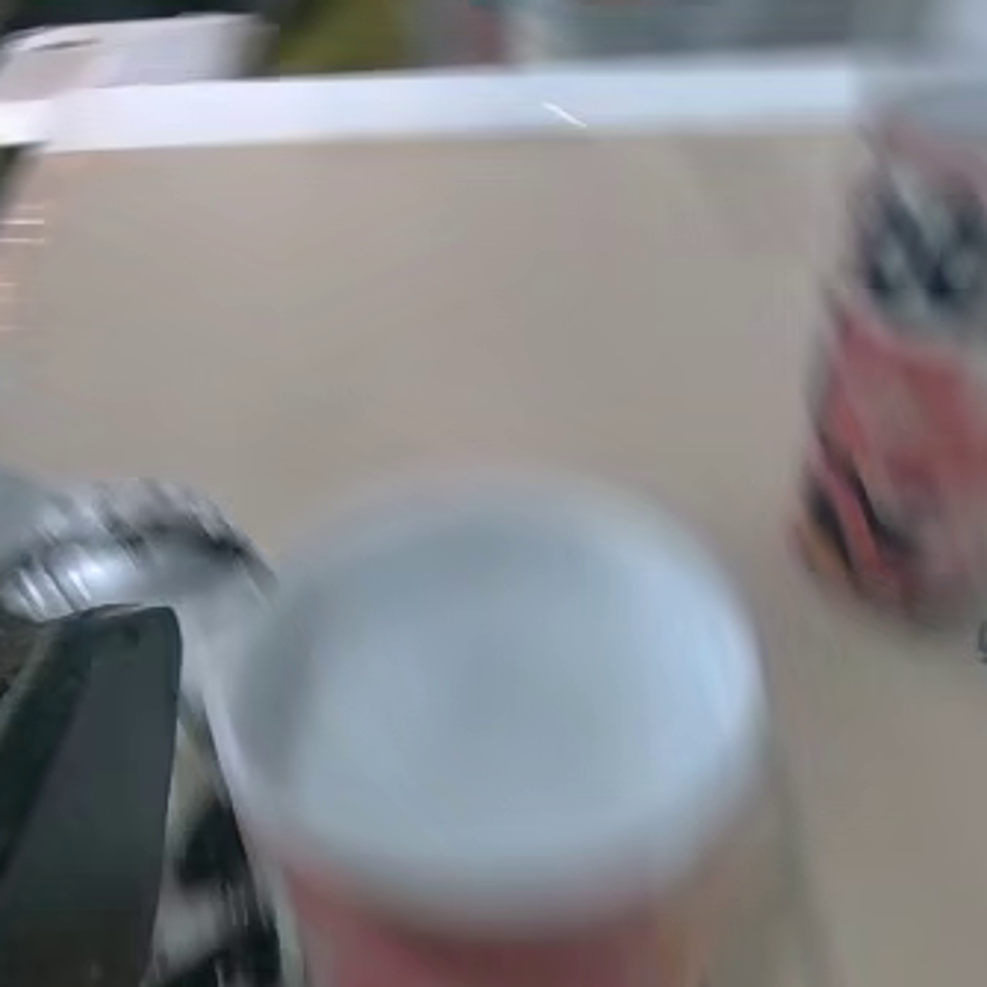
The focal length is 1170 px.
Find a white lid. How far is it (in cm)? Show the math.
Location: (490, 702)
Opposite edges: (216, 736), (761, 676)
Size in pixels = √((761 − 216)² + (736 − 676)²) = 548 px
Physical size ≈ 7.0 cm
Distance = focal length × physical size / size in pixels = 1170 × 7.0 / 548 = 14.9 cm
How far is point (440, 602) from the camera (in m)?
0.165
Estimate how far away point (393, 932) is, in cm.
13.9
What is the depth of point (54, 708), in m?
0.075
